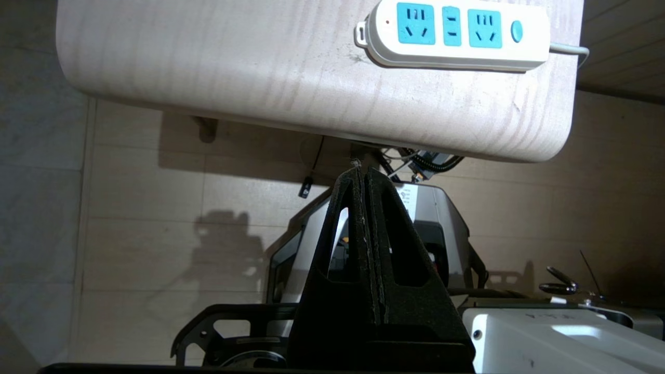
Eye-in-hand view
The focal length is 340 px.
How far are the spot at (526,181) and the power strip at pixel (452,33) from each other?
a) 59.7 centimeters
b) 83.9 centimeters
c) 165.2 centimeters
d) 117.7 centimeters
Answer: d)
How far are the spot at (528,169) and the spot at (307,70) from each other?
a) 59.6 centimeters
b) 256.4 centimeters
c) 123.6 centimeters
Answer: c)
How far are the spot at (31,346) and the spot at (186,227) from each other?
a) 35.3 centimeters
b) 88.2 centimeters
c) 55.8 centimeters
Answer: c)
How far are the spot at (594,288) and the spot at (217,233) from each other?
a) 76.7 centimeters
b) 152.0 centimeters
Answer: b)
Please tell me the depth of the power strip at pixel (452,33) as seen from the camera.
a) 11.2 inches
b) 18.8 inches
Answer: a)
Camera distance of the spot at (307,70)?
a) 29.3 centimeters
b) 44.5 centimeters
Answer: a)
